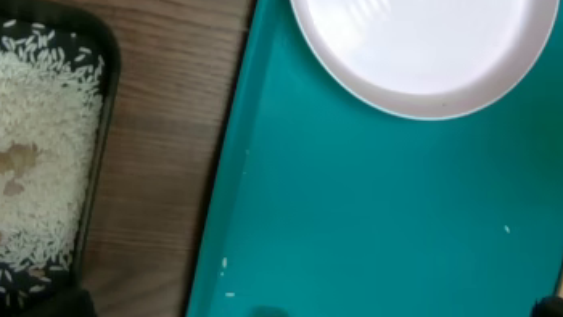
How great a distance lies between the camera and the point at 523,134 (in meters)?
0.36

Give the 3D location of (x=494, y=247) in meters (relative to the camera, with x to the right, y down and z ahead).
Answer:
(0.152, 0.063, 0.365)

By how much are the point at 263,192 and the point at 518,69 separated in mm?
185

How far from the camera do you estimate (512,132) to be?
1.171 feet

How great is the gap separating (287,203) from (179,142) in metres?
0.08

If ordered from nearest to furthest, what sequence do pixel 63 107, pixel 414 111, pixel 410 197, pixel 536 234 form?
pixel 63 107 → pixel 414 111 → pixel 410 197 → pixel 536 234

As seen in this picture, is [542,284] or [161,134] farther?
[542,284]

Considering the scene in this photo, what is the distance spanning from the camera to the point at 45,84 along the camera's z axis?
28.9cm

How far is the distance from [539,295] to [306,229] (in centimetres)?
18.9

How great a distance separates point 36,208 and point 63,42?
92 mm

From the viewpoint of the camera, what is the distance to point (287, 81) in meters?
0.32

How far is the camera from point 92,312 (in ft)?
0.33

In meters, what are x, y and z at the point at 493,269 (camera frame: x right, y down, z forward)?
(0.151, 0.079, 0.367)

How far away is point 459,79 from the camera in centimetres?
33.7

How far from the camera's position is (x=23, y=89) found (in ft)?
0.94

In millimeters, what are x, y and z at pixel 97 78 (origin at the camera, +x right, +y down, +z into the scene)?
(-101, -45, 294)

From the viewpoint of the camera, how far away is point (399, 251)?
13.78 inches

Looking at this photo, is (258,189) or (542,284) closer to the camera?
(258,189)

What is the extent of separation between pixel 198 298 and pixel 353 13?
0.20 meters

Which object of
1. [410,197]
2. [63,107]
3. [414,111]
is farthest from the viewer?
[410,197]

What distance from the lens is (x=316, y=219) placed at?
0.33 m

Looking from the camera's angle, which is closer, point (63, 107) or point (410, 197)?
point (63, 107)
